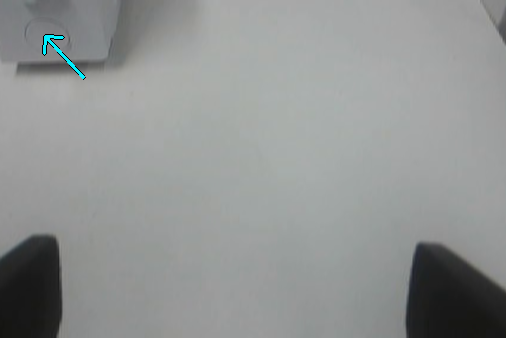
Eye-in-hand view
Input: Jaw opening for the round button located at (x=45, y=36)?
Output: about 3.5cm
